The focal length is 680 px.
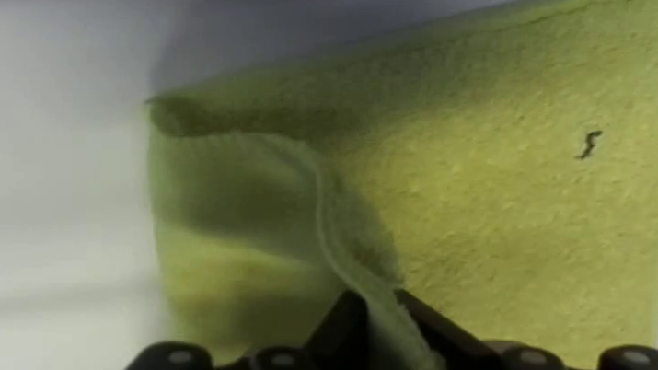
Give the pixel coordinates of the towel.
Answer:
(535, 203)

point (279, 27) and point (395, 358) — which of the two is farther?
point (279, 27)

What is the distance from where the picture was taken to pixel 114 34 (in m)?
0.177

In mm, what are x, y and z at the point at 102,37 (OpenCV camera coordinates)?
(-60, -39, 176)

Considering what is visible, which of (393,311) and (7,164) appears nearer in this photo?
(393,311)

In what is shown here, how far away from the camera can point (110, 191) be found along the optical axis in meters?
0.192

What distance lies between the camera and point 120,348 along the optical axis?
0.212 meters

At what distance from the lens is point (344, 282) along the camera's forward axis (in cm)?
16.7

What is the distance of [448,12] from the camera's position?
0.195 metres

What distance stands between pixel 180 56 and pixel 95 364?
0.105 meters

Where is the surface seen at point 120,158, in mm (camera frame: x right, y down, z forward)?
(-60, -8, 189)

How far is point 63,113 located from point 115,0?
0.034m

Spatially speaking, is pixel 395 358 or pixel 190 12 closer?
pixel 395 358

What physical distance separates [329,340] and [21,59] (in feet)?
0.363

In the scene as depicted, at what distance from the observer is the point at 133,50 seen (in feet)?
0.589

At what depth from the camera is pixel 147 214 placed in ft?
0.647

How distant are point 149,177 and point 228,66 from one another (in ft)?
0.125

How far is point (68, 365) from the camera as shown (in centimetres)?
21.0
